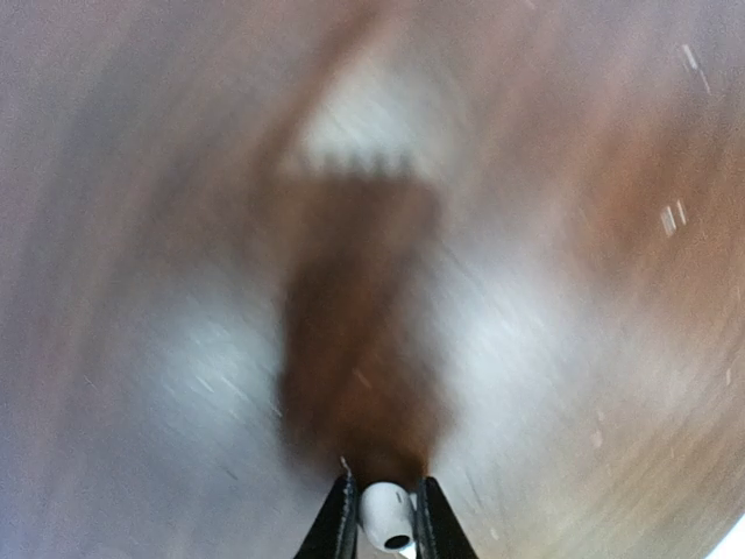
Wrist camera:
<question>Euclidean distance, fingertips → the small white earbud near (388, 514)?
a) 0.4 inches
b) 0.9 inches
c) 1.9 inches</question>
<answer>a</answer>
